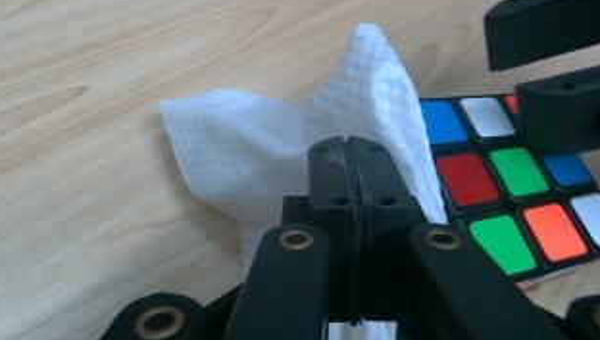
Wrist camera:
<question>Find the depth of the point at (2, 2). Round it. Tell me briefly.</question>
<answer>About 0.17 metres from the camera.</answer>
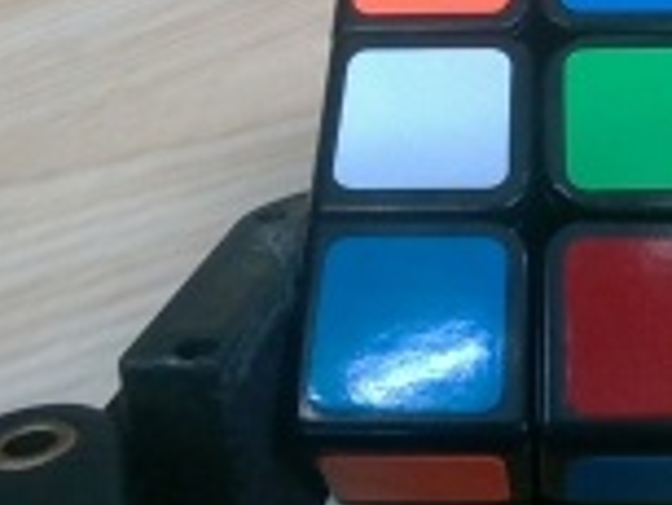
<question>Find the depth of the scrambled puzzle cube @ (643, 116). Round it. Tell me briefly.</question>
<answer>About 0.08 metres from the camera.</answer>
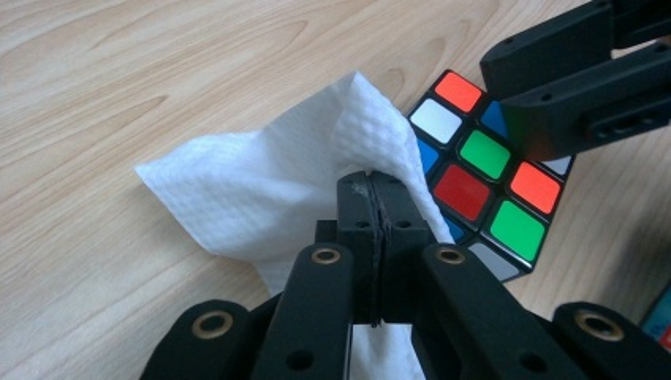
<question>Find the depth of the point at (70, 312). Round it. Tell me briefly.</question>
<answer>About 0.12 metres from the camera.</answer>
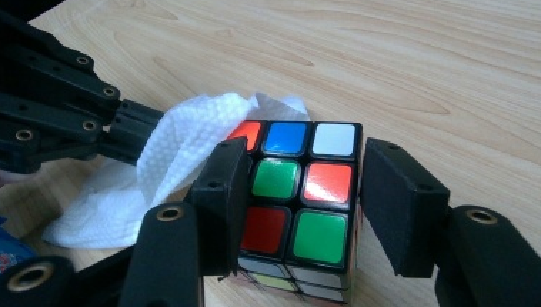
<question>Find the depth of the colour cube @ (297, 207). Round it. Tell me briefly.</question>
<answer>About 0.09 metres from the camera.</answer>
